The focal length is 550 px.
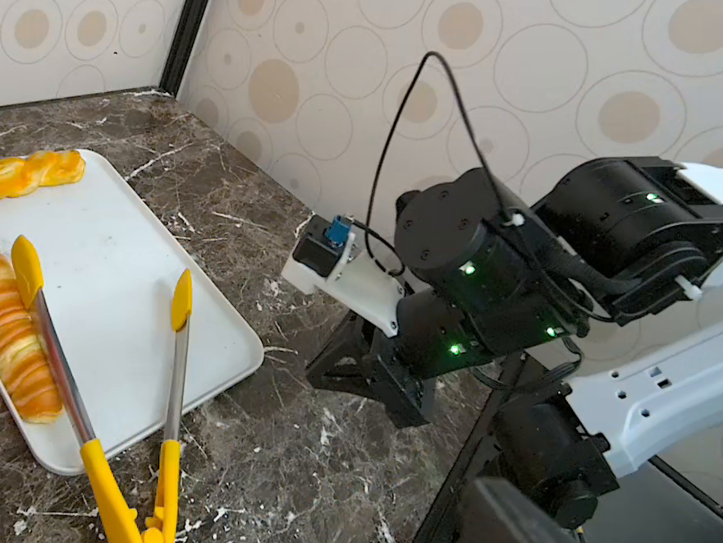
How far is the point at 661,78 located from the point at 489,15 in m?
0.199

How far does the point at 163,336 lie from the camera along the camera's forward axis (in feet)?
1.826

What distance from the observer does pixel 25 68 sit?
2.322 ft

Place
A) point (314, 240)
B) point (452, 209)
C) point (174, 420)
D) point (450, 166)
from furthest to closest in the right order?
1. point (450, 166)
2. point (174, 420)
3. point (314, 240)
4. point (452, 209)

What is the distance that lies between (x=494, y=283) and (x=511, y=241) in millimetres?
25

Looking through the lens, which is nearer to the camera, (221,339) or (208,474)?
(208,474)

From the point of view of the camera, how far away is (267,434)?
554 millimetres

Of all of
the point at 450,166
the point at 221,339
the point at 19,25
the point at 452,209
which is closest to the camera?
the point at 452,209

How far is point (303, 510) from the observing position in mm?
522

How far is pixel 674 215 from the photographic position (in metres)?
0.373

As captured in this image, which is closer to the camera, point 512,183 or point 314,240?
point 314,240

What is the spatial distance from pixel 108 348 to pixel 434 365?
300mm

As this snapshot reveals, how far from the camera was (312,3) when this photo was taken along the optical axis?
2.818 ft

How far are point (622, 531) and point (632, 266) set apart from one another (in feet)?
1.481

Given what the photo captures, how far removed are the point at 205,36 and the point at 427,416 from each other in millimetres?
793

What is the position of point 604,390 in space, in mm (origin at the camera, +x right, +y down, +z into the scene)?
(187, 87, 553)

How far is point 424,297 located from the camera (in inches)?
16.92

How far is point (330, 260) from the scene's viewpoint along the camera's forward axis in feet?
1.366

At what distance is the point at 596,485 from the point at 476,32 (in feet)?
1.709

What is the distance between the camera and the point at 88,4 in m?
0.737

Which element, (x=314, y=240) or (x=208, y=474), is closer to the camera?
(x=314, y=240)

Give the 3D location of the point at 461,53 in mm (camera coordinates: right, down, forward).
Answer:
(130, -283, 801)

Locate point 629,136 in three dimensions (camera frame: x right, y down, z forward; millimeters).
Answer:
(302, -157, 763)
